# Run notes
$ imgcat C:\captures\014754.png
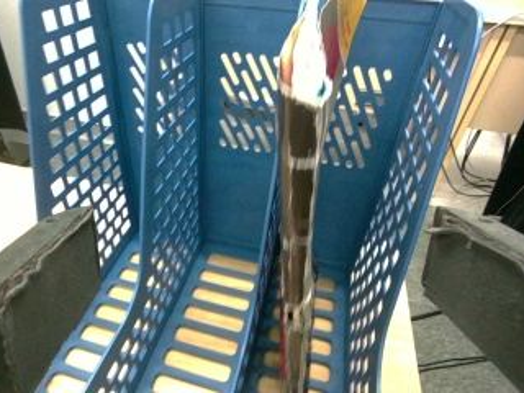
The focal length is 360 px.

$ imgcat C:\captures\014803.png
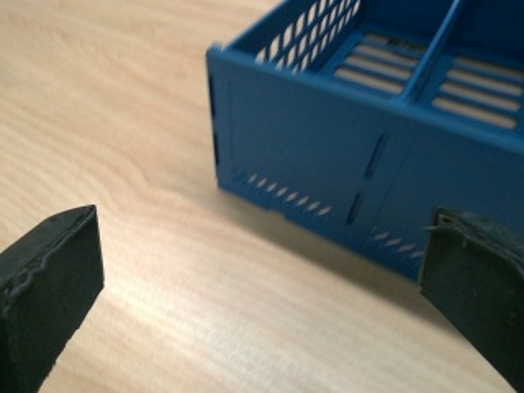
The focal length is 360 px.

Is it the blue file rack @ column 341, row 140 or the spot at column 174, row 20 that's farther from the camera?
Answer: the spot at column 174, row 20
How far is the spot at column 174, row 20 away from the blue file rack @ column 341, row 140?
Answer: 11.9 inches
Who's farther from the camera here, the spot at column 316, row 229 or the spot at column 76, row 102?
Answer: the spot at column 76, row 102
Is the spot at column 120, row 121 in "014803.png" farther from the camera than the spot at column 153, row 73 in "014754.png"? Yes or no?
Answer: yes
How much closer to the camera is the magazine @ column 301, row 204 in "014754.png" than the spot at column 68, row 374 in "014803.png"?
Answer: 2.6 inches
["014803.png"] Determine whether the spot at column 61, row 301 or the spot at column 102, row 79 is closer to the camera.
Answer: the spot at column 61, row 301
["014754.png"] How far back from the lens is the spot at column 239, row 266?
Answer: 15.4 inches
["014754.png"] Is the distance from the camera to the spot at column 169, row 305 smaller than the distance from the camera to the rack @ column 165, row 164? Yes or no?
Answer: no
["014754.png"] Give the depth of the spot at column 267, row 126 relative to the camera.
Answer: 12.3 inches
